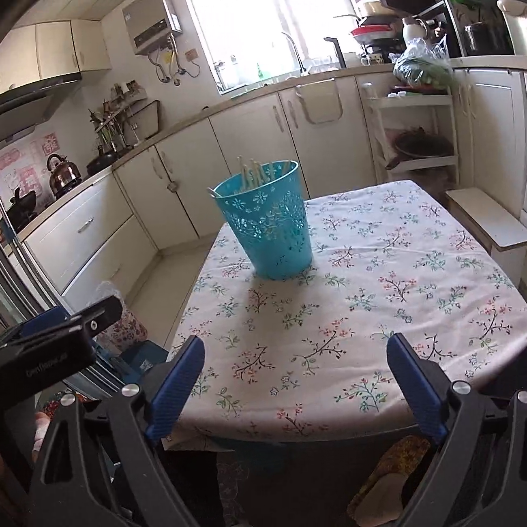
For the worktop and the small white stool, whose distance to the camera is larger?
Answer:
small white stool
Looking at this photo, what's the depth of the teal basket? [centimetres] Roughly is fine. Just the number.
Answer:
33
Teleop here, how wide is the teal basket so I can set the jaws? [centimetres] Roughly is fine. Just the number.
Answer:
11
